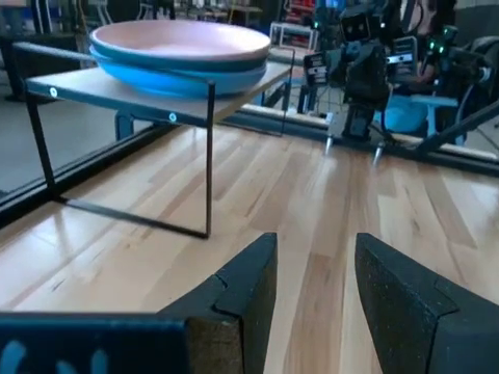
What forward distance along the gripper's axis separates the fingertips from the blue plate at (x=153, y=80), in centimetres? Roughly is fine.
Approx. 24 centimetres.
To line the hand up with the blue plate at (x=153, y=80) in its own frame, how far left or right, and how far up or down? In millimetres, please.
Left: 141 millimetres, up: 44 millimetres.
